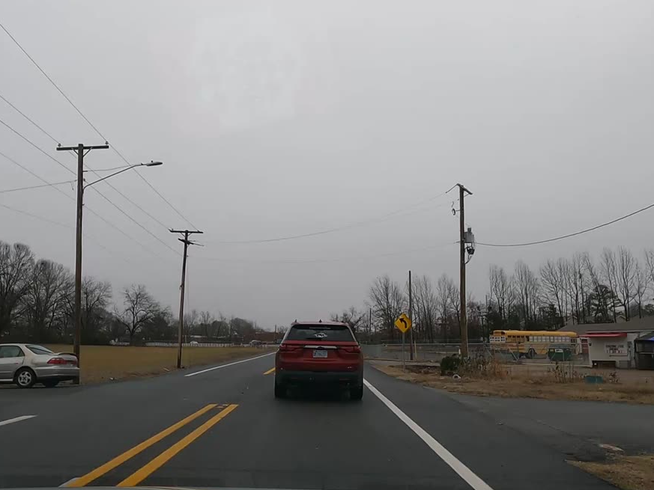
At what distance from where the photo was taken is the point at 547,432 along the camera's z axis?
10281mm

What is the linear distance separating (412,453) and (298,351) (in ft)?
20.1

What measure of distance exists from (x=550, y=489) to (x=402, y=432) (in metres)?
4.00

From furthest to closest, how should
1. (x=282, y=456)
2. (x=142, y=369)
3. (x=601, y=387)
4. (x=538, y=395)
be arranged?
(x=142, y=369)
(x=601, y=387)
(x=538, y=395)
(x=282, y=456)

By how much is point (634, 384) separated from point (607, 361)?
94.0ft

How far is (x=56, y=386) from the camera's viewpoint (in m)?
20.0

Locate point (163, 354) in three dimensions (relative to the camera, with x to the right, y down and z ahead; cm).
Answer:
(-1814, 1215, 6746)

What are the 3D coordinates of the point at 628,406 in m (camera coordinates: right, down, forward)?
(7.66, 4.11, 15.66)

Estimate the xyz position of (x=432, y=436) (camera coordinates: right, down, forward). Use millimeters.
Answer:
(1625, 2957, 9458)

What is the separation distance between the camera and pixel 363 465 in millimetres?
7017

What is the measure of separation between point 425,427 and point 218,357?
160 ft

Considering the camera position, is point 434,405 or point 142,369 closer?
point 434,405

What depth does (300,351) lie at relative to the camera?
1377 centimetres

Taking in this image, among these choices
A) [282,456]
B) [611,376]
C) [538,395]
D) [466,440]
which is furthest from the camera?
[611,376]

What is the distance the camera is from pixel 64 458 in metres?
7.30

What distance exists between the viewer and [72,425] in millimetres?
10259

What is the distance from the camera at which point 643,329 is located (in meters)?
48.0

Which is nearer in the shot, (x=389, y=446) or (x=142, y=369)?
(x=389, y=446)

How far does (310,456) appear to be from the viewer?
7.50 m

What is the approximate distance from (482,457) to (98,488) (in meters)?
4.89

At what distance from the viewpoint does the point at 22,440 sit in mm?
8662

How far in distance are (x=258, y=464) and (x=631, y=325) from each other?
50757 mm

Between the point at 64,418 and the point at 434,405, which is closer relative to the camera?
the point at 64,418
